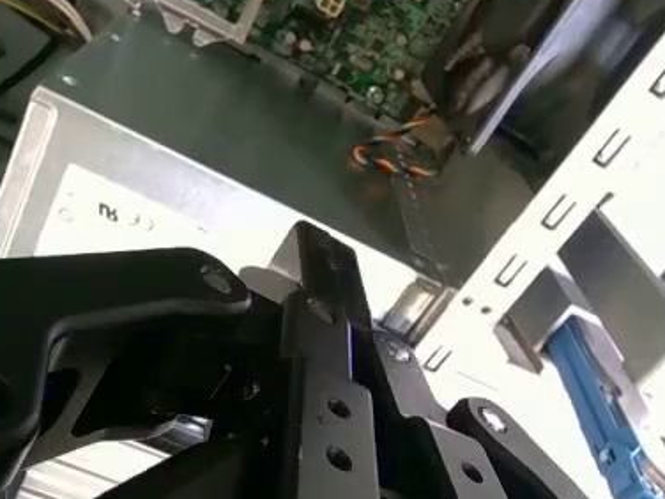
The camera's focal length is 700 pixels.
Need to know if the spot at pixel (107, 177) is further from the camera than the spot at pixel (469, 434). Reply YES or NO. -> YES
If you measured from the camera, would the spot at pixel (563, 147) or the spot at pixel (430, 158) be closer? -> spot at pixel (563, 147)
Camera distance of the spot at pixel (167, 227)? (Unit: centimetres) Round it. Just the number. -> 22
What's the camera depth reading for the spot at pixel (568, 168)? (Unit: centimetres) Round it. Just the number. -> 20
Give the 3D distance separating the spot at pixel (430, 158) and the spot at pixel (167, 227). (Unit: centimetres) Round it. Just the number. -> 13
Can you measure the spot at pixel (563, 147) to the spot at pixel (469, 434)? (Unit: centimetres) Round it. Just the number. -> 11
